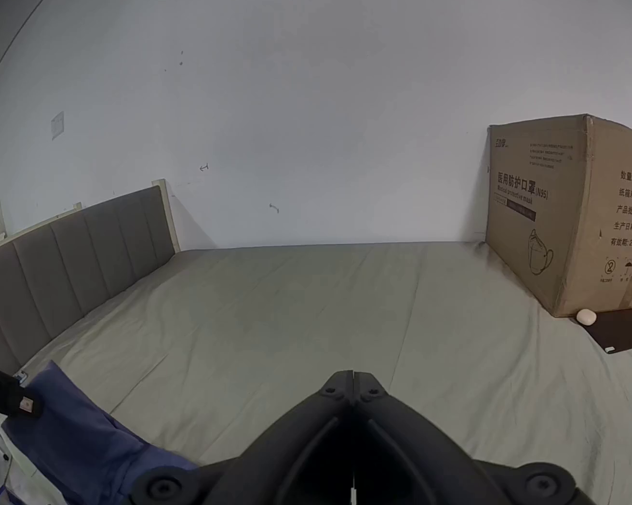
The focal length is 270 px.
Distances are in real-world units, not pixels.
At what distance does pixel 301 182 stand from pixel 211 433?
98.2 centimetres

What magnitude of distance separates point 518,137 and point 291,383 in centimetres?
94.0

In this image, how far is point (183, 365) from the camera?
52.7cm

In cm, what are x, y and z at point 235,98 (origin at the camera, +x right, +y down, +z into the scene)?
(-37.2, -67.3, 106.5)

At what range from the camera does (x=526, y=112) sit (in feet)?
2.655

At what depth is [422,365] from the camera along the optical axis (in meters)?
0.459

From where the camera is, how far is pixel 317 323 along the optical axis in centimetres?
63.7

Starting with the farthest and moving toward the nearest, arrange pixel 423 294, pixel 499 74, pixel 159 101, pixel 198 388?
1. pixel 159 101
2. pixel 499 74
3. pixel 423 294
4. pixel 198 388

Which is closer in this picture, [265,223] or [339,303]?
[339,303]

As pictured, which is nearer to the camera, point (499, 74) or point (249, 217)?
point (499, 74)

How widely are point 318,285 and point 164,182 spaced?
1.021 meters

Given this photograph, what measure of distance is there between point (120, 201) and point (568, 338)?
61.52 inches

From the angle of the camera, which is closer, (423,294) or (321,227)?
(423,294)

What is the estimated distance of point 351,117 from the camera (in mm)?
1004

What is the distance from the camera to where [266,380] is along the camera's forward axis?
477 millimetres

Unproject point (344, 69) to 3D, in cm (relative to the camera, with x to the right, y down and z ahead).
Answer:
(9.3, -73.2, 93.6)

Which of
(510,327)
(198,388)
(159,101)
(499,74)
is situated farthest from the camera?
(159,101)

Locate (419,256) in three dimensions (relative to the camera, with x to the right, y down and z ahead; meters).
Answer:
(0.374, 0.014, 0.943)

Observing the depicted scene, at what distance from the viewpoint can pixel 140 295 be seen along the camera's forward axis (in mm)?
885

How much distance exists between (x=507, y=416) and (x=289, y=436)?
437 millimetres

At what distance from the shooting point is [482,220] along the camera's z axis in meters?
1.028

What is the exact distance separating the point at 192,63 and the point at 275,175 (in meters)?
0.714

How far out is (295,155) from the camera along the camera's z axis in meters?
1.109
